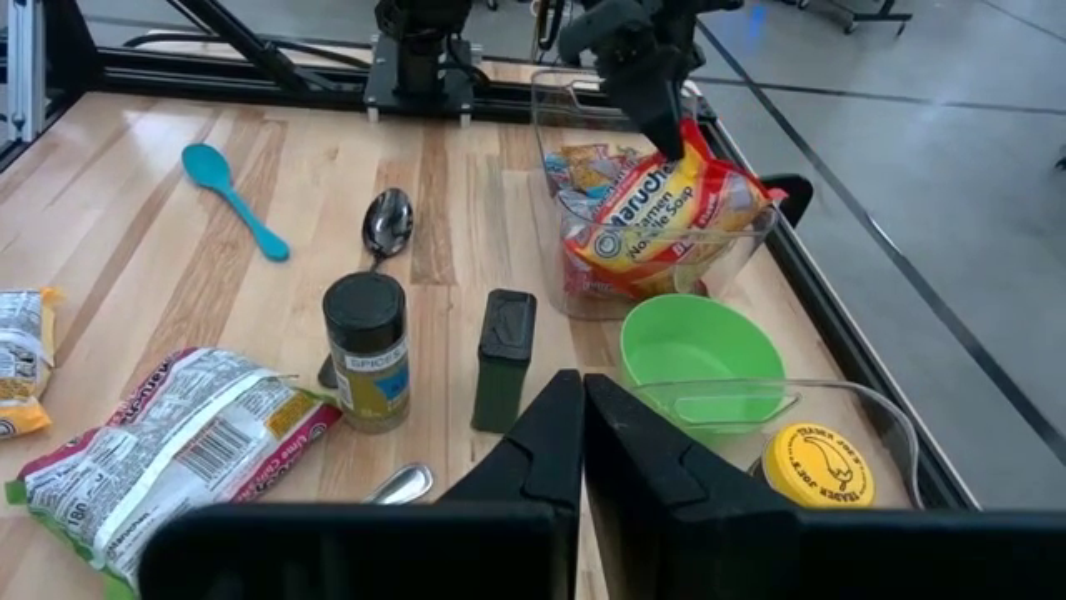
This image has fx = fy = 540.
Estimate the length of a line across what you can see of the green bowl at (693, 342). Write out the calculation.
Physical span ~ 12.1 cm
Opposite edges: (629, 313), (773, 416)
Span in the image = sqrt((773 - 629)**2 + (416 - 313)**2) = 177 px
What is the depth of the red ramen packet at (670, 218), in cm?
40.8
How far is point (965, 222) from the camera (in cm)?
246.0
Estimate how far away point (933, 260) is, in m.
2.210
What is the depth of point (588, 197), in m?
0.449
